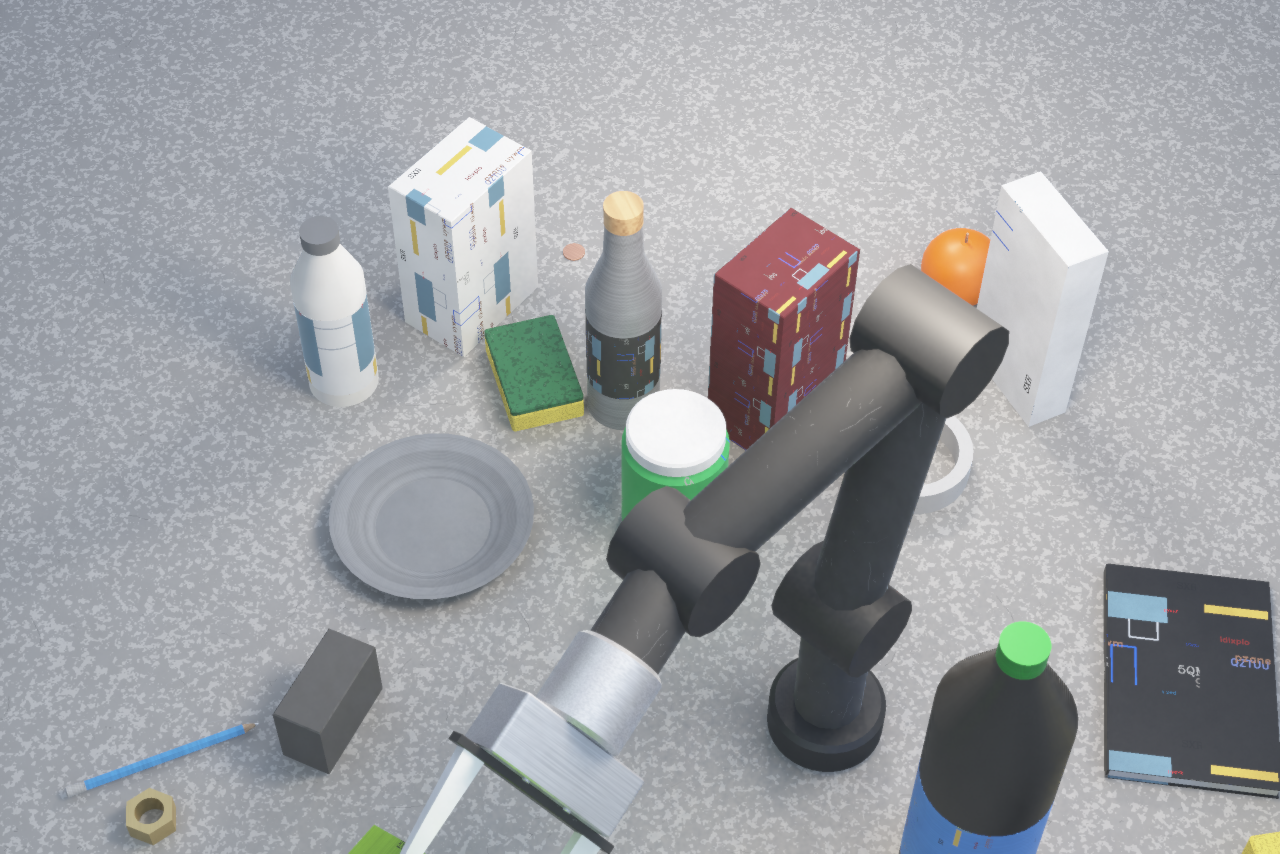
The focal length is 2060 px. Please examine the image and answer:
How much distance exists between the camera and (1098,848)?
145.3 cm

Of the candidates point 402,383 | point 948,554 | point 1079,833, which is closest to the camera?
point 1079,833

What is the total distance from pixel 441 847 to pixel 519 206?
532mm

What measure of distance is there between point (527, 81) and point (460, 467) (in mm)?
467

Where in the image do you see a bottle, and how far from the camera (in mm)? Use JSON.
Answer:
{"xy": [333, 317], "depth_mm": 1611}

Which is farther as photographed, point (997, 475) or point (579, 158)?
point (579, 158)

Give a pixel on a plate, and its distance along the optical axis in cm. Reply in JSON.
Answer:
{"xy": [431, 516], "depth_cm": 162.4}

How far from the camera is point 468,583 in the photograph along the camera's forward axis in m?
1.570

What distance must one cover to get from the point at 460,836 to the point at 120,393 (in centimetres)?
50.5

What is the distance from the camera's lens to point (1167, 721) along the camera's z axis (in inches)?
59.17

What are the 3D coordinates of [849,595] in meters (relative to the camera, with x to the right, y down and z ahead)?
(0.138, 0.111, 1.349)

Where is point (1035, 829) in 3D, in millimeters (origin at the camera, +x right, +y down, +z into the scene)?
(250, 255, 1301)

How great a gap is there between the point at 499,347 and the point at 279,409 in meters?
0.188

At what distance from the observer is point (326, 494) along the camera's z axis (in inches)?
64.63

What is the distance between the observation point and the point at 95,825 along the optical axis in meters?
1.460

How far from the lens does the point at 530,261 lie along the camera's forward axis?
1745 mm

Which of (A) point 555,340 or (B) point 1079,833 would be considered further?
(A) point 555,340

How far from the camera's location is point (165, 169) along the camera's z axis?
1.868 m

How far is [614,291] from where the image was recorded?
1.564 meters
